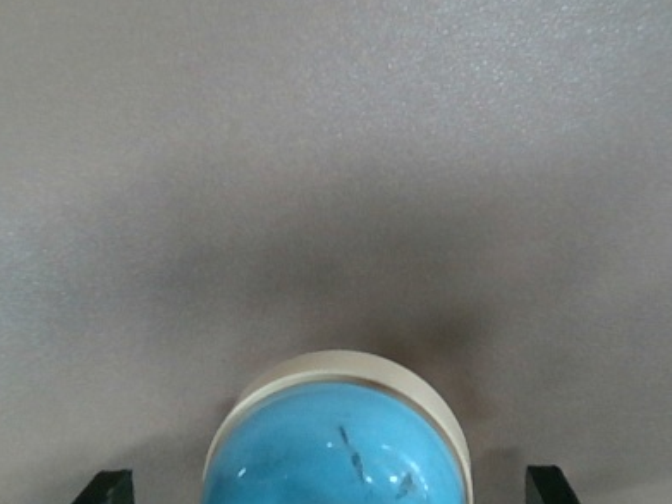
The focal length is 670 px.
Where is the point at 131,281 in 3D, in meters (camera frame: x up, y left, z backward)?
(-0.007, 0.050, -0.165)

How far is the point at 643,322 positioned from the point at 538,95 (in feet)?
0.191

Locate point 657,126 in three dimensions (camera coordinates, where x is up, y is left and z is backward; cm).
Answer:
(2.8, -7.2, -14.4)

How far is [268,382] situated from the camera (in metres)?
0.158

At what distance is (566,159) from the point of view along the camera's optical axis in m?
0.147

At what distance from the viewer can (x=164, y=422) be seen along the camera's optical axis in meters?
0.170

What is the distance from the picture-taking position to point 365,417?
0.137m

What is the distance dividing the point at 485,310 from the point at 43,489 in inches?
4.84

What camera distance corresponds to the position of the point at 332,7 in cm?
14.8

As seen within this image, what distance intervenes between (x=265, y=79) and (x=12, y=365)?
0.097m

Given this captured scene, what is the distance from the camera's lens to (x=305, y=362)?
161 mm

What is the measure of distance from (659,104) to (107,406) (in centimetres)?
15.1

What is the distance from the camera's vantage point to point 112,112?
0.158 meters

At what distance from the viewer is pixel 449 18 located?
0.477ft

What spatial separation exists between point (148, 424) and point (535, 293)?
0.331ft

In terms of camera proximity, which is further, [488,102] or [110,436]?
[110,436]

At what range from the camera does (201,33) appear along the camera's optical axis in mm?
153

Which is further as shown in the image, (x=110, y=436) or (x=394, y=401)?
(x=110, y=436)

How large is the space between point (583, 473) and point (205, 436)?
0.094 m

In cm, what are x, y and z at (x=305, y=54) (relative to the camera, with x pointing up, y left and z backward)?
(4.5, 0.7, -15.1)
